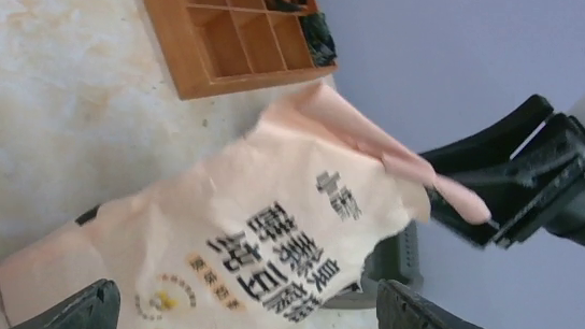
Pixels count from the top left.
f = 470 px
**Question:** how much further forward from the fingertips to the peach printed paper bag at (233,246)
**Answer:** 8.2cm.

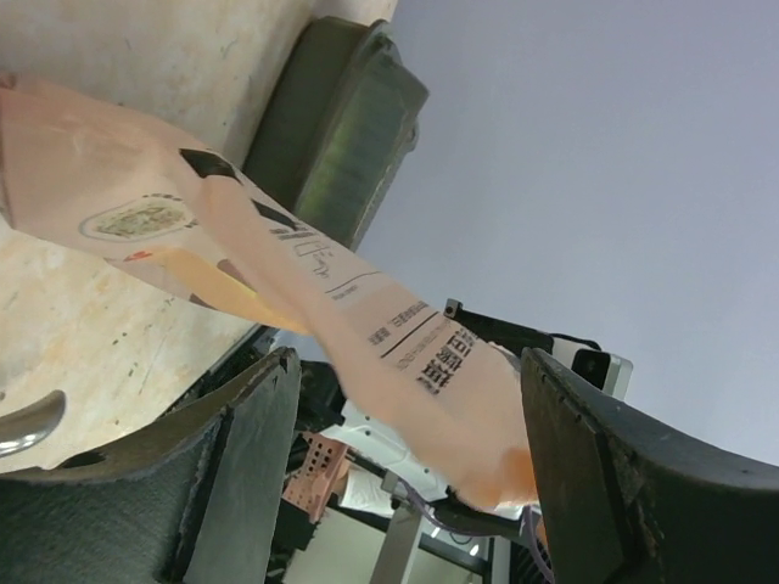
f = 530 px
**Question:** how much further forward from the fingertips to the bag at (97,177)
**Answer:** 7.6cm.

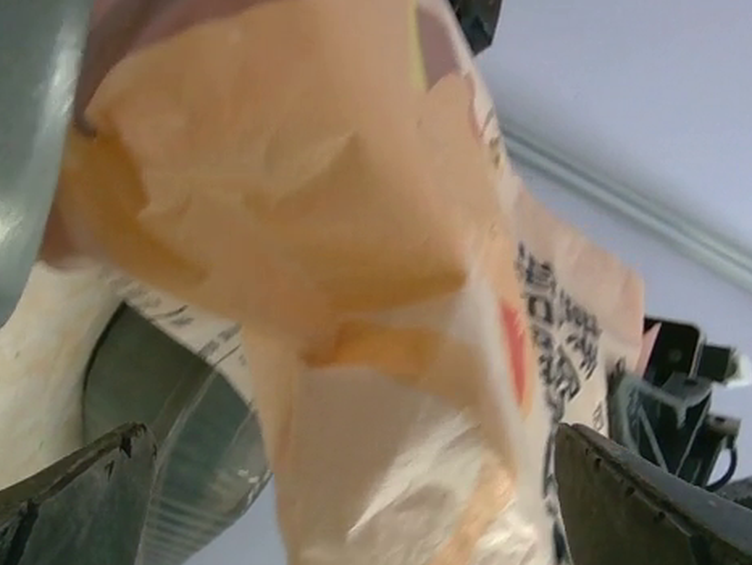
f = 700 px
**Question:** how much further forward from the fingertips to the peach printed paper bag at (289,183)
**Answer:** 2.2cm.

